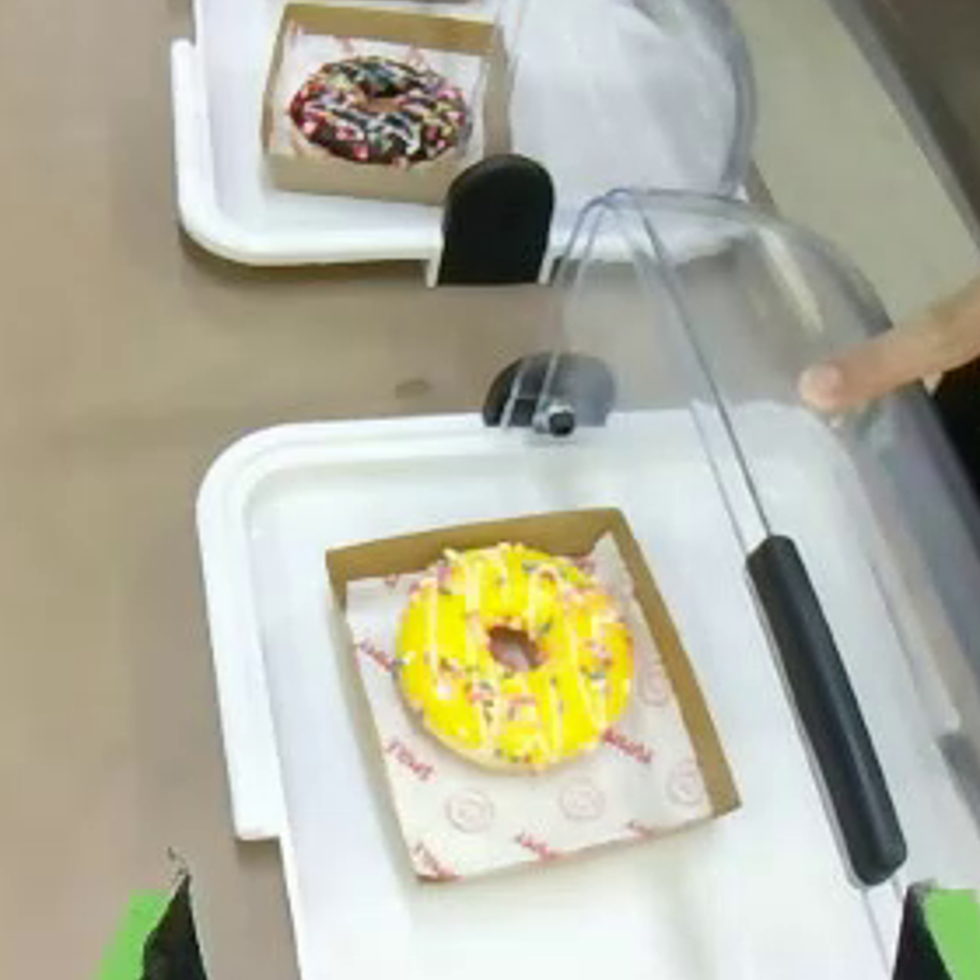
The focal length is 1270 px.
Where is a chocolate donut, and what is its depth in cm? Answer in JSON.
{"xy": [369, 110], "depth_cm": 63.0}
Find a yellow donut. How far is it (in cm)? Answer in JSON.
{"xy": [509, 635], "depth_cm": 50.4}
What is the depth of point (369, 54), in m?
0.69
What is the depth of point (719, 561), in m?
0.56
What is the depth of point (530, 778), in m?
0.49
